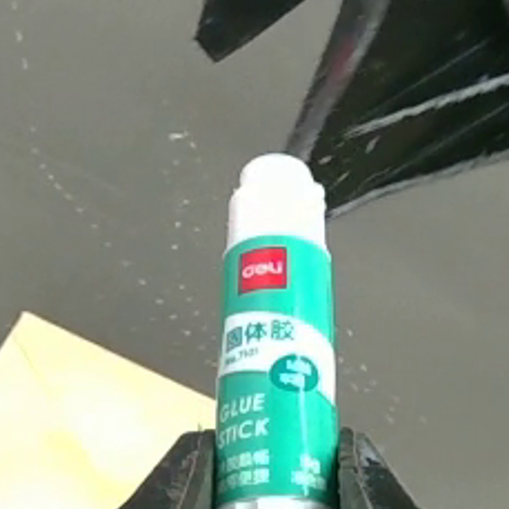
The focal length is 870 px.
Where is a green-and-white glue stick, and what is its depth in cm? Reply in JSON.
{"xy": [276, 414], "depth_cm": 13.4}
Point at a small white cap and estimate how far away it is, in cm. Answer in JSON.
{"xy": [276, 198], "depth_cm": 15.6}
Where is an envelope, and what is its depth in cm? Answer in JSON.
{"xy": [65, 425], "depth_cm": 44.1}
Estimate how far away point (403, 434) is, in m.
0.482
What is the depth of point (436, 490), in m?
0.471
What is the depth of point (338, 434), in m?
0.142
